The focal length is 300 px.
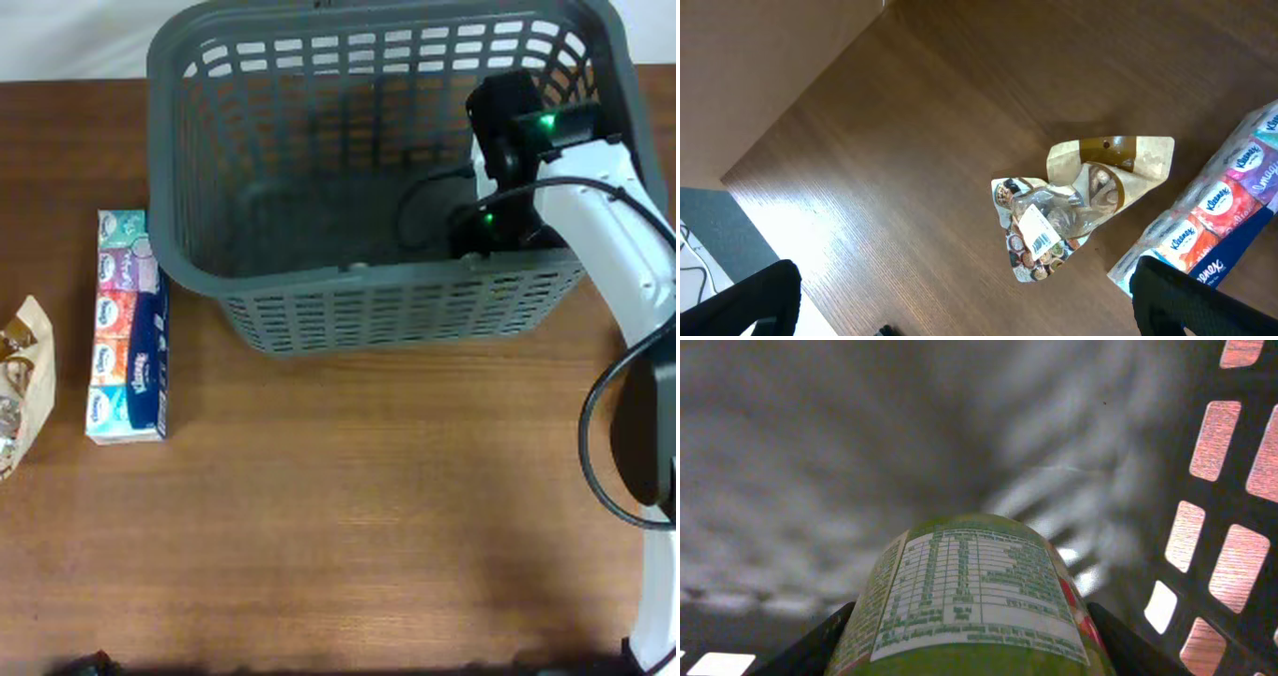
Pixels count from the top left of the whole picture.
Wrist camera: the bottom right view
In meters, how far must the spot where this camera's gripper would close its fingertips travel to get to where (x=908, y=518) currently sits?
0.066

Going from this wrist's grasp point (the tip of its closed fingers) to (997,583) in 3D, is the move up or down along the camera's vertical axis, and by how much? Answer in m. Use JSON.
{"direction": "up", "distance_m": 0.018}

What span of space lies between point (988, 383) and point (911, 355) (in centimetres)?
3.2

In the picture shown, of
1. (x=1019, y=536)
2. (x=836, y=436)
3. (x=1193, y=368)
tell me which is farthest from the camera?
(x=836, y=436)

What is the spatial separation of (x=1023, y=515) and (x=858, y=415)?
0.085 metres

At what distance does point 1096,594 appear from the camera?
15.3cm

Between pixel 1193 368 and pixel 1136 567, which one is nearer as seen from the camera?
pixel 1193 368

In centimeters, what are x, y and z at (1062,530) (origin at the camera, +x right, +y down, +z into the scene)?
(4.1, 1.1, 14.3)

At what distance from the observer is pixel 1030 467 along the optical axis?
13.4 cm

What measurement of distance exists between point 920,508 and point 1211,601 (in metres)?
0.117

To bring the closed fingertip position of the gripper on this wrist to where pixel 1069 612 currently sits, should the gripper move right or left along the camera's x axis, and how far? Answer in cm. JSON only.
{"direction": "right", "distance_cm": 2.1}

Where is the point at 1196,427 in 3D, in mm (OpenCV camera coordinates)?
(79, -28, 108)

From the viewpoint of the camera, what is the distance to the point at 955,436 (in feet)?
0.428

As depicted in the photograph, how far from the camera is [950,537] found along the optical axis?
0.254 feet

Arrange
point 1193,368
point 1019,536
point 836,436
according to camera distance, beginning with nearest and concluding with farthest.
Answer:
point 1019,536
point 1193,368
point 836,436

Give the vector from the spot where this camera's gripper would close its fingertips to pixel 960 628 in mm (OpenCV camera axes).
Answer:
(-3, -13, -39)

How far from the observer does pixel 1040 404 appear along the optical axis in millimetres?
125

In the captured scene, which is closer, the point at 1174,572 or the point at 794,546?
the point at 1174,572

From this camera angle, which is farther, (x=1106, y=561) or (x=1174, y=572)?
(x=1106, y=561)

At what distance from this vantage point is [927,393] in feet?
0.409

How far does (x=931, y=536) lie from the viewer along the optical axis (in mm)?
79

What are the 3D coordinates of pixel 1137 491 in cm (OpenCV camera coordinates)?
(7.1, -0.7, 13.2)

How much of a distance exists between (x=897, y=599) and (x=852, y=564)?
0.100 m

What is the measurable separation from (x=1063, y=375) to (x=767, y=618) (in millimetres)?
195

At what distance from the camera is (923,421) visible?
0.422 feet

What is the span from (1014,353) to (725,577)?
182 mm

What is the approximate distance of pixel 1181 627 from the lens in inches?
4.37
